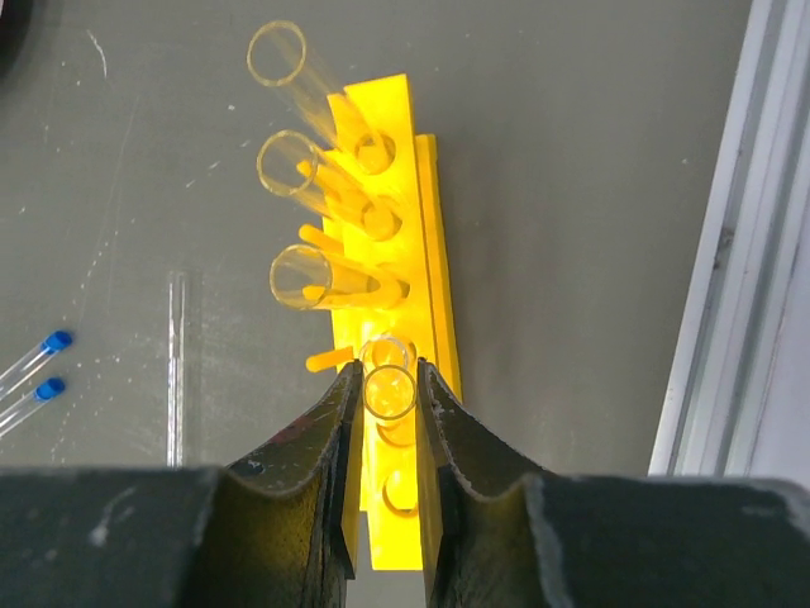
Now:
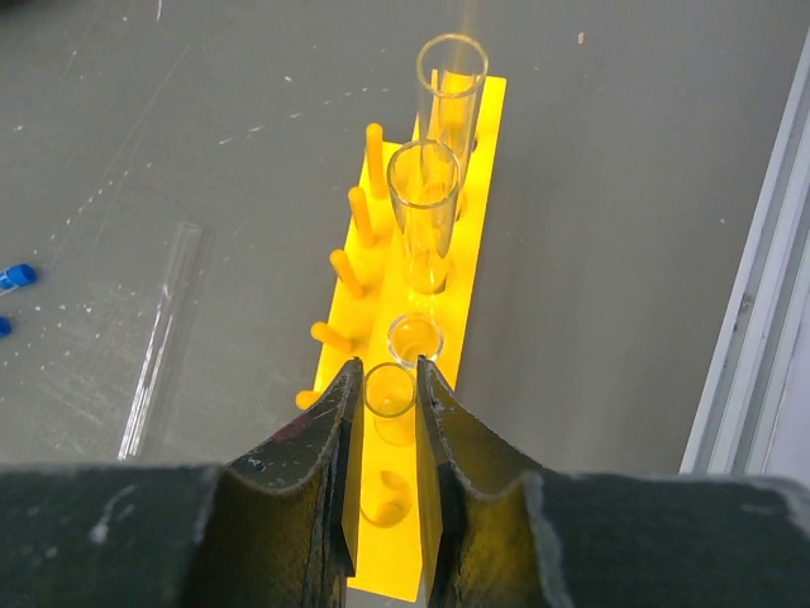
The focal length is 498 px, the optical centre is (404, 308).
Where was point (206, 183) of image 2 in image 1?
[183, 227]
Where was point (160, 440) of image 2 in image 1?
[198, 458]
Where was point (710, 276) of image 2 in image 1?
[676, 223]
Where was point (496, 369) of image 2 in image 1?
[470, 354]
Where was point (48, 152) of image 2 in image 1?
[51, 227]
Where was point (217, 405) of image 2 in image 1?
[236, 424]
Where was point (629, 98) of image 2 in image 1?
[570, 43]
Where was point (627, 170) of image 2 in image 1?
[575, 126]
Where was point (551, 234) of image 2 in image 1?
[505, 212]
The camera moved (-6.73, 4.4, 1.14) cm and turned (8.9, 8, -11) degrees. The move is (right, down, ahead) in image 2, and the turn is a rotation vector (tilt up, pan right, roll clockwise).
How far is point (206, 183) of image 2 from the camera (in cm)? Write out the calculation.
Match in image 1: (183, 227)
Lens distortion: small
With the camera's turn undone = (183, 227) rotated by (-8.9, -8, 11) degrees = (113, 252)
Parallax in x = 113 - 206 = -93 px
Pixels from centre = 113 - 404 = -291 px
Depth = (focal length · move right - pixels from centre · move ahead) / parallax = (498 · (-6.73) - (-291) · 1.14) / (-93) = (-3351.54 - (-331.74)) / (-93) = -3019.8 / (-93) = 32.5 cm
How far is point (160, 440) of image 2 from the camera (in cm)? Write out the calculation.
Match in image 1: (198, 458)
Lens distortion: small
With the camera's turn undone = (198, 458) rotated by (-8.9, -8, 11) degrees = (59, 506)
Parallax in x = 59 - 160 = -101 px
Pixels from centre = 59 - 404 = -345 px
Depth = (focal length · move right - pixels from centre · move ahead) / parallax = (498 · (-6.73) - (-345) · 1.14) / (-101) = (-3351.54 - (-393.3)) / (-101) = -2958.24 / (-101) = 29.3 cm
